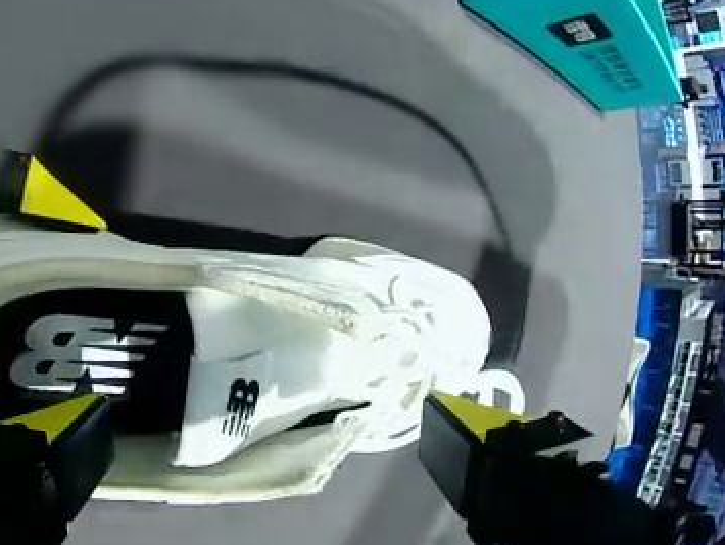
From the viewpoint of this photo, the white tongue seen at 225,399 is 10.6 cm away.
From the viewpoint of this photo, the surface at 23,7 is 12.4 cm away.
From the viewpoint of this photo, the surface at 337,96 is 24.0 cm away.
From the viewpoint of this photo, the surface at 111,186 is 16.5 cm away.
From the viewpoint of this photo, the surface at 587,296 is 51.0 cm away.
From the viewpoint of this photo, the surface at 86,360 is 12.9 cm away.
